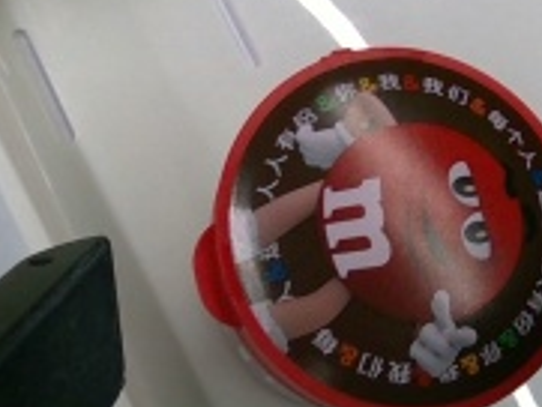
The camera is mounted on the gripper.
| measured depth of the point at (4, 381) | 66 millimetres |
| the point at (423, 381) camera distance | 99 millimetres |
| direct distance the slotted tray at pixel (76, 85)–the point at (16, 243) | 46 millimetres |
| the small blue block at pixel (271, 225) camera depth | Small blue block not visible |
